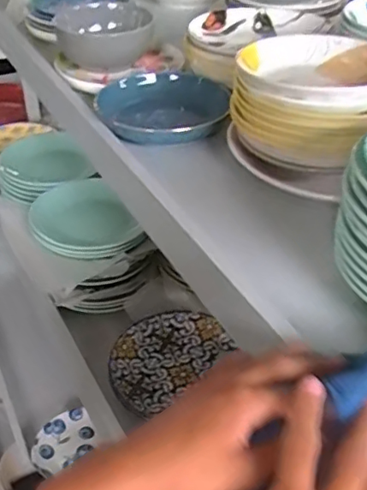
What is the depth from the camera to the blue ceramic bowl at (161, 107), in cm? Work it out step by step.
Edge pixels: (94, 105), (229, 105)
Actual size across the view ~ 17.9 cm
Apparent size = 229 - 94 = 135 px
Focal length ~ 560 px
Distance = focal length * actual size / apparent size = 560 * 17.9 / 135 = 74.3 cm
